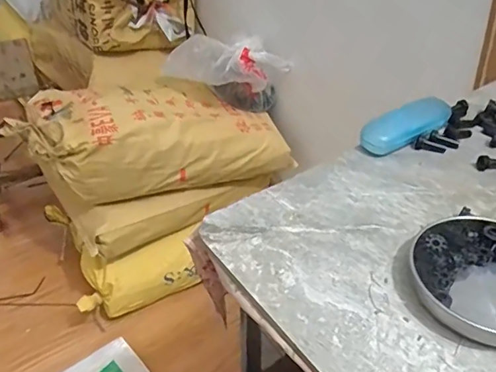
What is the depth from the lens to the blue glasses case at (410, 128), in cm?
63.4
